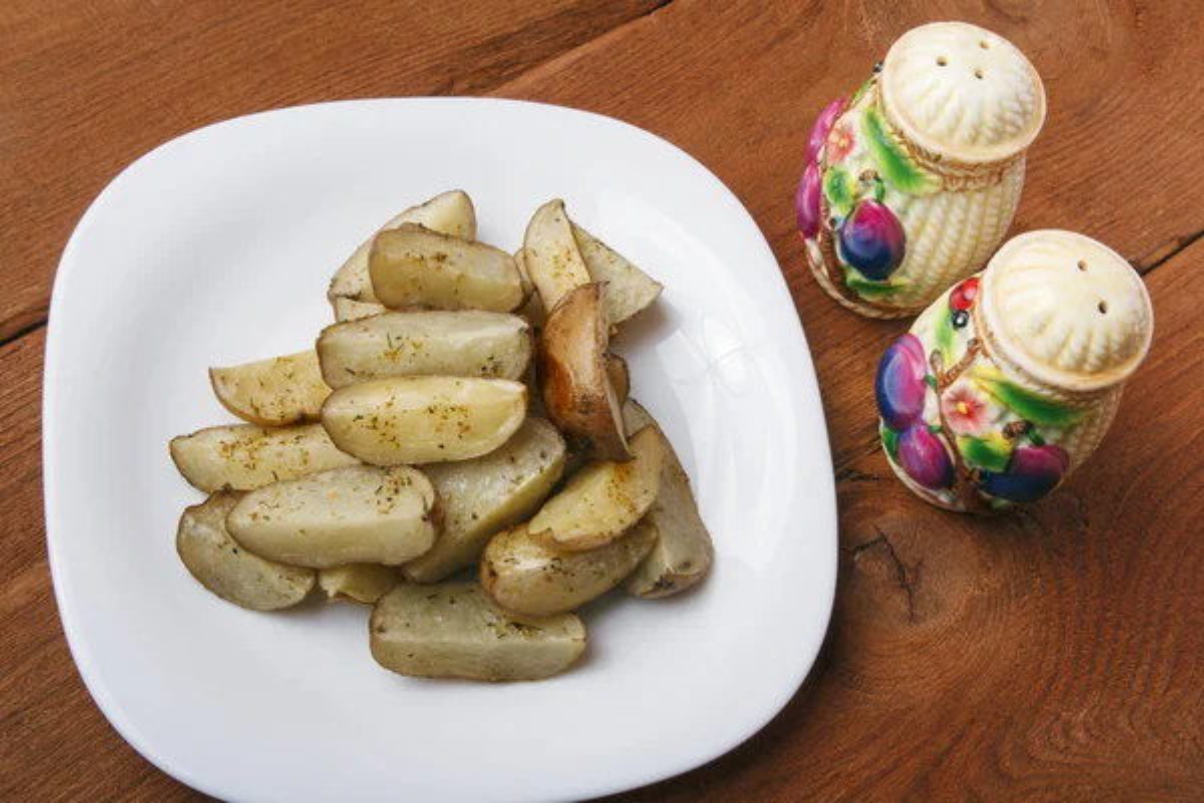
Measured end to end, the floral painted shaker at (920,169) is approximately 93 millimetres.
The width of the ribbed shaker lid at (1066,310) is 49 millimetres.
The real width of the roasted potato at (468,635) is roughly 27 millimetres.
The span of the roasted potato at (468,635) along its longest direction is 61 millimetres.
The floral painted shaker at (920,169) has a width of 65 millimetres.
